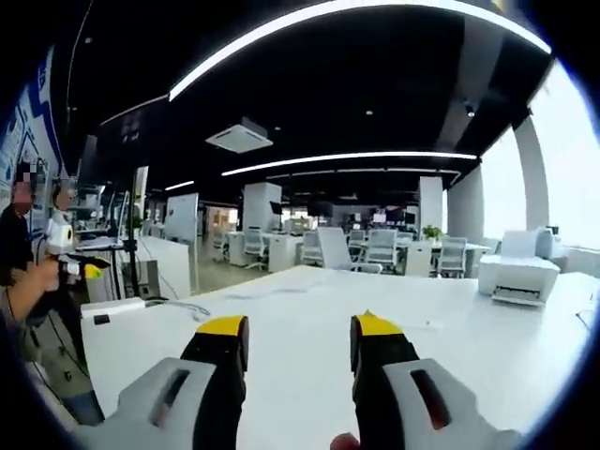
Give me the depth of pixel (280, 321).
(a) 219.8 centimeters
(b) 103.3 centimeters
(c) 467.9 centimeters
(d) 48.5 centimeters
d
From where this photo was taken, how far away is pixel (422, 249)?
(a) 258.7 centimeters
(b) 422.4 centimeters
a
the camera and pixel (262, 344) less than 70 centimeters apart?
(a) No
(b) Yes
b
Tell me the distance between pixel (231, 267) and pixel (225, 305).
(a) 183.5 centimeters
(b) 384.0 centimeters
b
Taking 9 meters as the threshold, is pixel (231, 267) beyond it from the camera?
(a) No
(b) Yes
a
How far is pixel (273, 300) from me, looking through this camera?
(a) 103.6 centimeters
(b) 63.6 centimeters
b
